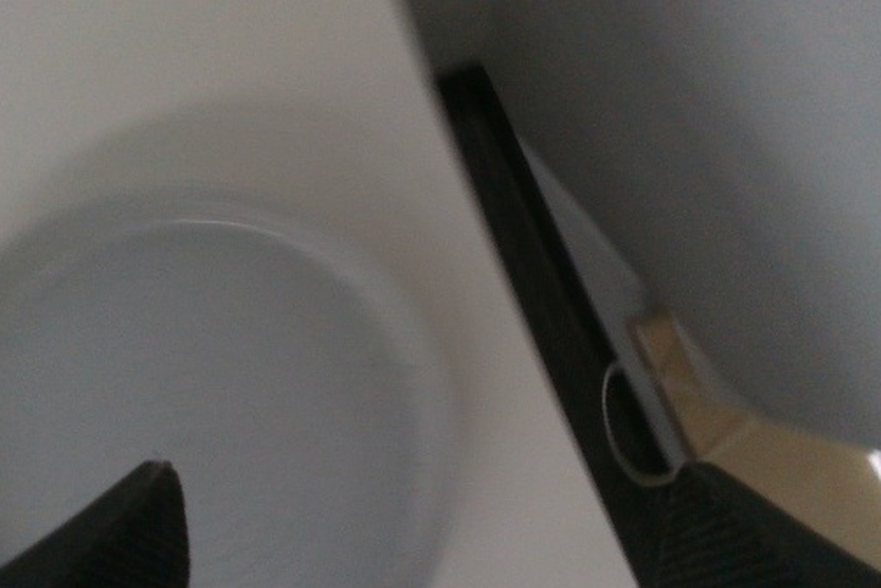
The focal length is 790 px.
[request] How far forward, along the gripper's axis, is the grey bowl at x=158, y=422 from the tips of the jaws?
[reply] ~151 millimeters.
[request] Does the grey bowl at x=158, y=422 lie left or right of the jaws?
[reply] Left.
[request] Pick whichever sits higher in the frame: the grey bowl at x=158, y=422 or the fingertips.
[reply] The grey bowl at x=158, y=422.
